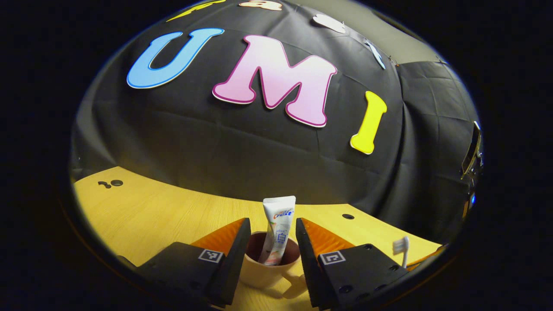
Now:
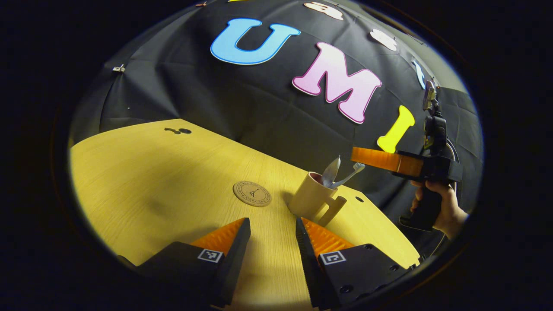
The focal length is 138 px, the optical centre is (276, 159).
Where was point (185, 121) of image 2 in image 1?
[121, 169]
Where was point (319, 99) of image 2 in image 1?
[256, 108]
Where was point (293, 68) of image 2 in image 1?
[213, 75]
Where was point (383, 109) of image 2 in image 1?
[347, 101]
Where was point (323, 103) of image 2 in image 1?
[263, 110]
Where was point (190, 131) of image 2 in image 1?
[122, 182]
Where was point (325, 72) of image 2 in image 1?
[257, 69]
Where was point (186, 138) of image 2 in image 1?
[115, 193]
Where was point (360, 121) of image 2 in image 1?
[321, 123]
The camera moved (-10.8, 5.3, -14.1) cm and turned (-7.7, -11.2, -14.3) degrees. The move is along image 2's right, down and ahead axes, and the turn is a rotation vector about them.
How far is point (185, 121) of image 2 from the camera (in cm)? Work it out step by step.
In image 1: (121, 169)
Lens distortion: too large to triangulate
Depth by eye ≈ 53.8 cm
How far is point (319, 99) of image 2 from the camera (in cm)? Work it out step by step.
In image 1: (256, 108)
Lens distortion: too large to triangulate
Depth by eye ≈ 47.3 cm
